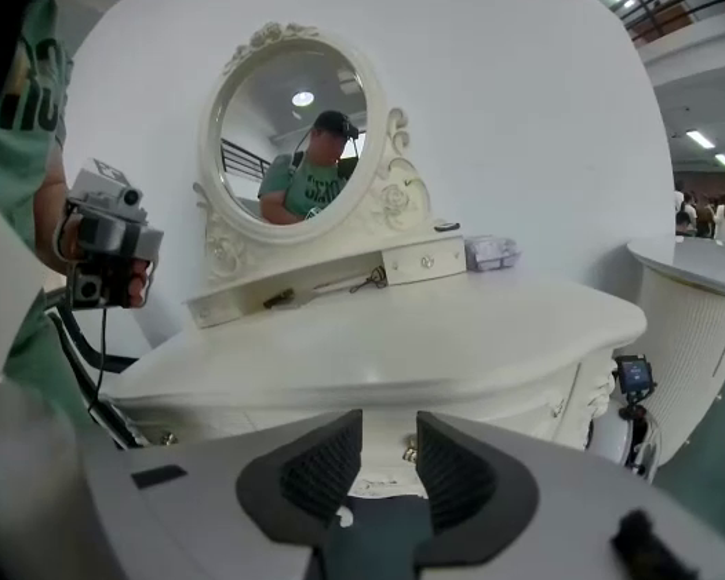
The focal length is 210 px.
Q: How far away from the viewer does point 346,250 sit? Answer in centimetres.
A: About 42.8 centimetres from the camera.
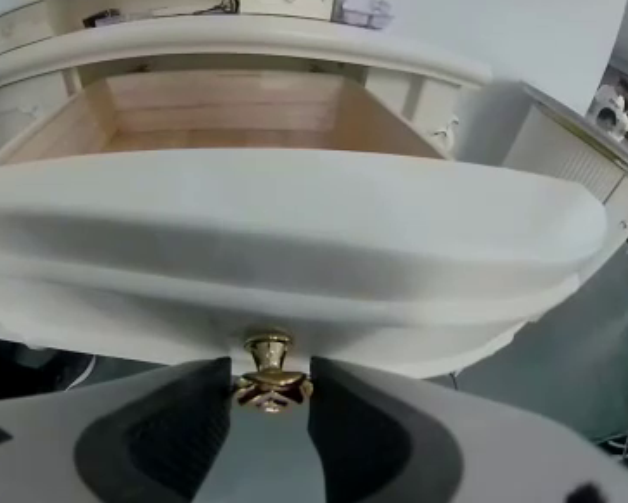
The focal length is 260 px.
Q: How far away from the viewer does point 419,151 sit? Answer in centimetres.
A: About 18.2 centimetres from the camera.
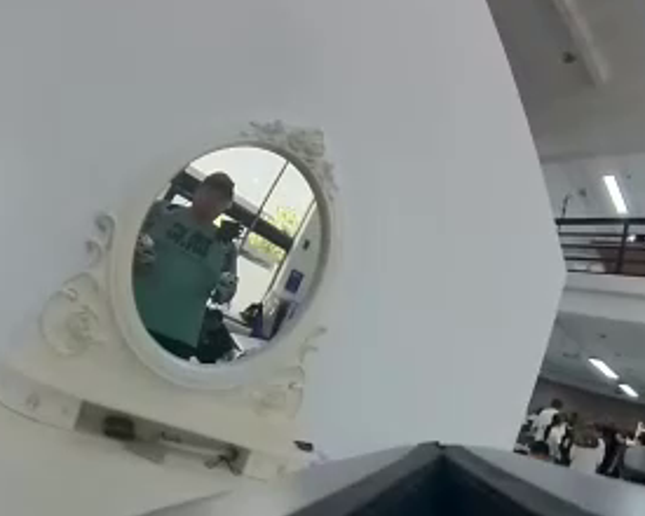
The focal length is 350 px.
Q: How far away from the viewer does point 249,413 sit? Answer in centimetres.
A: About 92.2 centimetres from the camera.
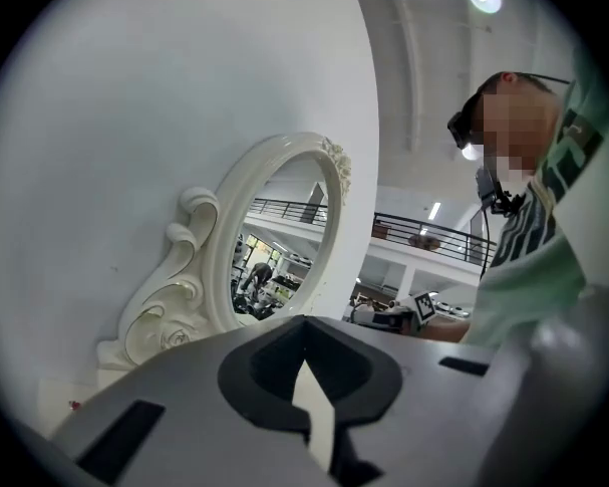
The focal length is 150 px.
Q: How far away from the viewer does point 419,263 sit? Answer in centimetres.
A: About 309.3 centimetres from the camera.
